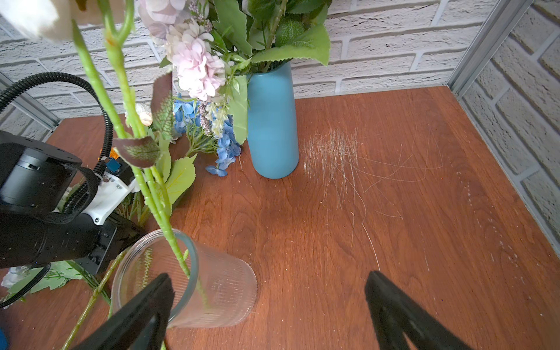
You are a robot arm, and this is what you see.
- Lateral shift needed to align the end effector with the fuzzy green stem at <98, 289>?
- 28.6 centimetres left
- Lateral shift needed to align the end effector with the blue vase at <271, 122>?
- 0.8 centimetres right
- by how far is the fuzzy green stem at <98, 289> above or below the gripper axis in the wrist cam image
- 23.2 centimetres down
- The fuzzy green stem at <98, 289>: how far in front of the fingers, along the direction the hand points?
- approx. 15.3 centimetres
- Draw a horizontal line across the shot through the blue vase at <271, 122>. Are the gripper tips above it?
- no
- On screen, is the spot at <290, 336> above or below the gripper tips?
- below
